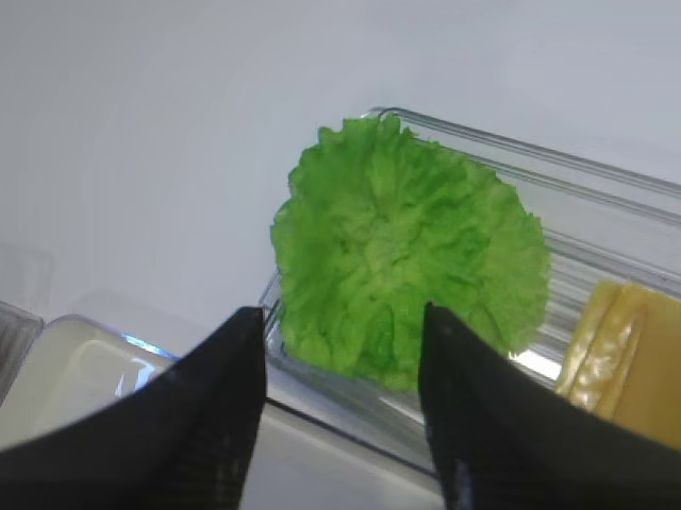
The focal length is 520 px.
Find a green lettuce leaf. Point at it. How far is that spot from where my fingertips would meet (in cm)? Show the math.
Where the fingertips would meet: at (342, 382), depth ≈ 11.9 cm
Green lettuce leaf: at (394, 223), depth ≈ 24.6 cm
Forward = object depth - fingertip depth = 24.6 - 11.9 = 12.7 cm
Right of the fingertips ≈ 2.4 cm
Down from the fingertips ≈ -4.0 cm
Distance = √(forward² + right² + down²) = √(12.7² + 2.4² + (-4.0)²) = 13.5 cm
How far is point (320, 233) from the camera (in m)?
0.221
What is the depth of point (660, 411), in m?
0.199
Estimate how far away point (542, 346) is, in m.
0.244
